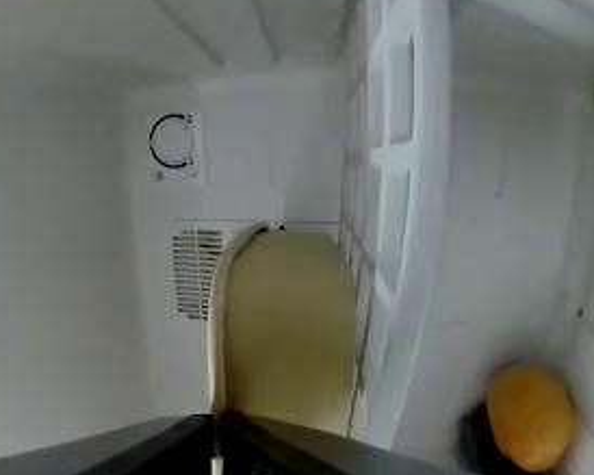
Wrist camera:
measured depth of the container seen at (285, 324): 113 mm
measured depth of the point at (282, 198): 251 mm
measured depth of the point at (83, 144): 199 mm
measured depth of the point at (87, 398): 205 mm
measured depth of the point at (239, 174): 249 mm
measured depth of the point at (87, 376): 207 mm
